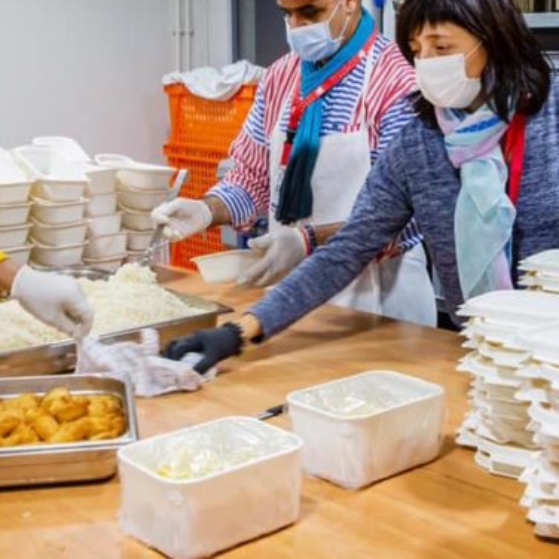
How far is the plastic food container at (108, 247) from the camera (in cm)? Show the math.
Edges: (84, 249), (126, 243)
Physical size ≈ 12.8 cm
Apparent size = √((126 - 84)² + (249 - 243)²) = 42 px
Focal length ≈ 1000 px
Distance = focal length × physical size / apparent size = 1000 × 12.8 / 42 = 304.8 cm
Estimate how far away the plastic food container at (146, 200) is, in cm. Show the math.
Edges: (117, 198), (167, 199)
Physical size ≈ 15.2 cm
Apparent size = √((167 - 117)² + (199 - 198)²) = 50 px
Distance = focal length × physical size / apparent size = 1000 × 15.2 / 50 = 304.0 cm
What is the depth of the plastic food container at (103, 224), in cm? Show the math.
Edges: (87, 228), (121, 222)
Physical size ≈ 10.5 cm
Apparent size = √((121 - 87)² + (228 - 222)²) = 35 px
Distance = focal length × physical size / apparent size = 1000 × 10.5 / 35 = 300.0 cm
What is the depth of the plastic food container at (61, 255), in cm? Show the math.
Edges: (30, 255), (83, 255)
Physical size ≈ 15.1 cm
Apparent size = 83 - 30 = 53 px
Distance = focal length × physical size / apparent size = 1000 × 15.1 / 53 = 284.9 cm
